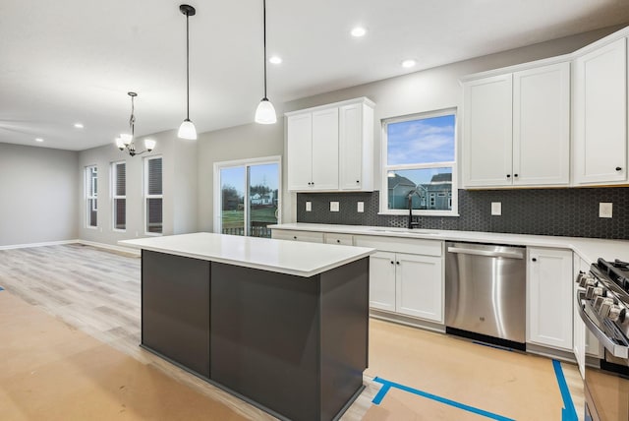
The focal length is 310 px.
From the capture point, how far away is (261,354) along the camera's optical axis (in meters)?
1.88

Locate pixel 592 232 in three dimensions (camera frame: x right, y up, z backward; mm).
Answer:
(2383, -190, -2688)

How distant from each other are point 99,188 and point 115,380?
7593mm

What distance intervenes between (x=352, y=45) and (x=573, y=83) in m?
1.87

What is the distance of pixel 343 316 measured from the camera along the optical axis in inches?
74.2

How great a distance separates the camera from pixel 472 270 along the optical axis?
273cm

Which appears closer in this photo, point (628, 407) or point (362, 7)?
point (628, 407)

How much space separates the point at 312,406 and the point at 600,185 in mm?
2645

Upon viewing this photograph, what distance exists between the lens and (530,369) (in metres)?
2.35

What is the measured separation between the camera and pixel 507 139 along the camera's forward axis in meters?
2.80

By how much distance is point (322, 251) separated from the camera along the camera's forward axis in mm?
2080

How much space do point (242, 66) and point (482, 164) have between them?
269 centimetres

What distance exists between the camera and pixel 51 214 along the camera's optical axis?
834 cm

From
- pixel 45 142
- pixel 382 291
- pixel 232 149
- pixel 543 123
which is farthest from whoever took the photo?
pixel 45 142

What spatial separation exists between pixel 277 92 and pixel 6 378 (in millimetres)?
3855

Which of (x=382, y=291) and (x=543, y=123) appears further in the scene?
(x=382, y=291)

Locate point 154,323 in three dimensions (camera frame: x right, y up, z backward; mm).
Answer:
(-1300, -916, -2549)

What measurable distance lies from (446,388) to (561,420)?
0.62 m

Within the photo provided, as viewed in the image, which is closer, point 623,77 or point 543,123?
point 623,77

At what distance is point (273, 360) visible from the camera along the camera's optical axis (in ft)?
6.01

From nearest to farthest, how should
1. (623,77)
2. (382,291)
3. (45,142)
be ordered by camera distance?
1. (623,77)
2. (382,291)
3. (45,142)

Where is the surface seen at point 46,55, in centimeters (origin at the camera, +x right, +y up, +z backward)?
(-269, 156, -315)

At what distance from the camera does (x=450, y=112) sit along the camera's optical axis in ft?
11.2
